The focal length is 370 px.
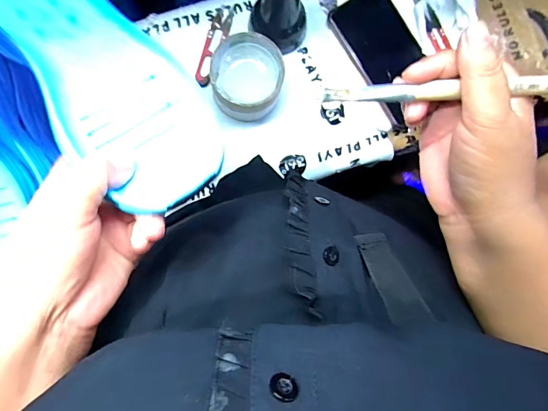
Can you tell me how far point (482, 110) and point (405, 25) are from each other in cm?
30.3

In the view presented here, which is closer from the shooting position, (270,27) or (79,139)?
(79,139)

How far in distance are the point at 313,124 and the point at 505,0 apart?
12.04 inches

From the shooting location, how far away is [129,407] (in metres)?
0.150

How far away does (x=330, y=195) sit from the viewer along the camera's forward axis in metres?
0.333

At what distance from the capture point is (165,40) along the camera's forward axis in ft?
1.461

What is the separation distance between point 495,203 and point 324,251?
108mm

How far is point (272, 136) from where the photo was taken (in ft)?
1.488

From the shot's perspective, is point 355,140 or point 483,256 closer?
point 483,256

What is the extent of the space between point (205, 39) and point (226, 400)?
16.52 inches

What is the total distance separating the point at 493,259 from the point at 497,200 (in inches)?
1.82

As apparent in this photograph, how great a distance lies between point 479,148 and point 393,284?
10.2cm

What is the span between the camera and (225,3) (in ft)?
1.510

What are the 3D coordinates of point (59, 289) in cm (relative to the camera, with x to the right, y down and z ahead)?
(-11.6, 4.6, 19.6)

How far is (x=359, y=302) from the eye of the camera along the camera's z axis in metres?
0.242

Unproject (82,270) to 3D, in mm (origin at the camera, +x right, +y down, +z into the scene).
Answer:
(-109, 37, 206)

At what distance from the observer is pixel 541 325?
0.851ft

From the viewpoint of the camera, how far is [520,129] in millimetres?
228

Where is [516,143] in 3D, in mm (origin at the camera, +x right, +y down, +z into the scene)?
(142, -36, 227)

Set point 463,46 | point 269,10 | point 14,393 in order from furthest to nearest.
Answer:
point 269,10 > point 463,46 > point 14,393

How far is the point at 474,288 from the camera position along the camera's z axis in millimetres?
278

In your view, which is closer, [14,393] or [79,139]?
[14,393]

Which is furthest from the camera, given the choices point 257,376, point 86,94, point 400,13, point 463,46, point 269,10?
point 400,13
